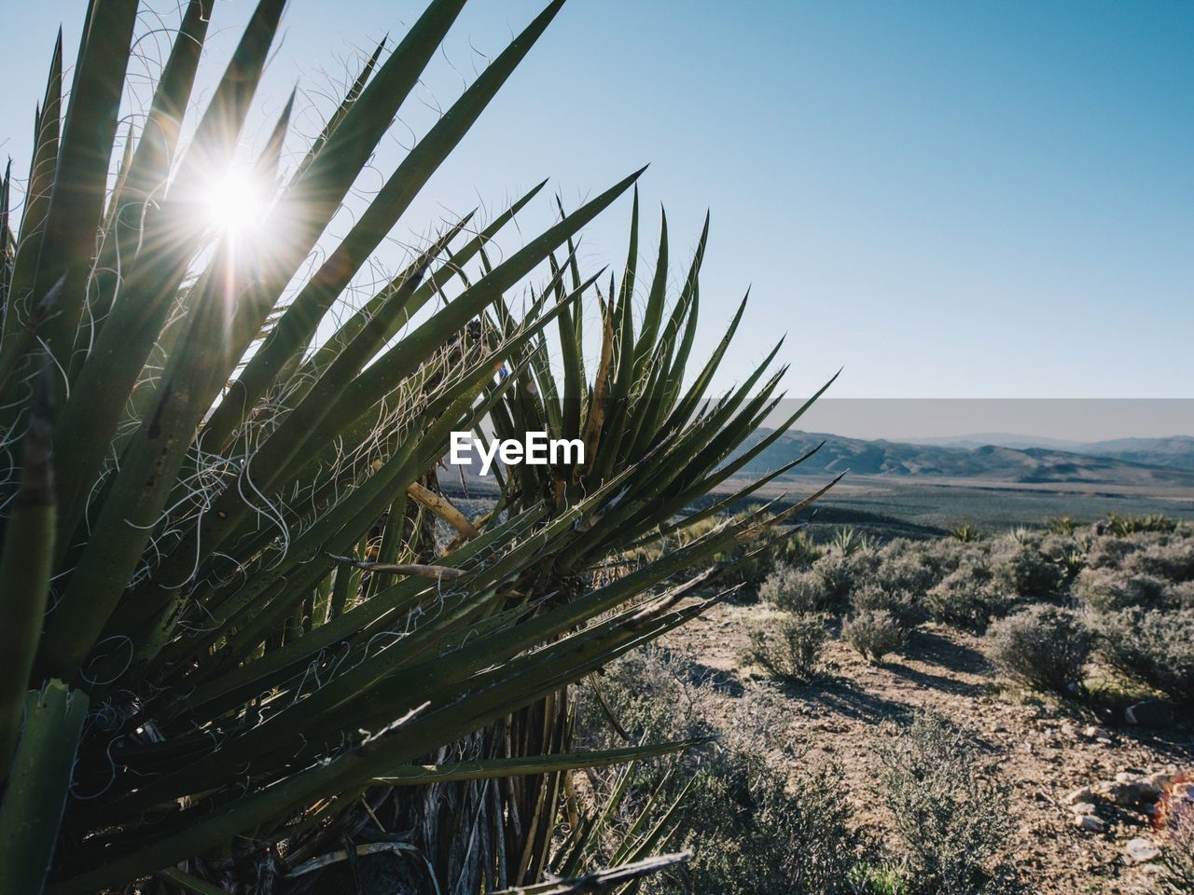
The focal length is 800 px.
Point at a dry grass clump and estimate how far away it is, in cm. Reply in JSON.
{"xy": [1041, 648], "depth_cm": 492.2}
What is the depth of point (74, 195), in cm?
116.2
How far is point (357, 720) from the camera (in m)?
1.285
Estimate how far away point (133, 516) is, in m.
1.171
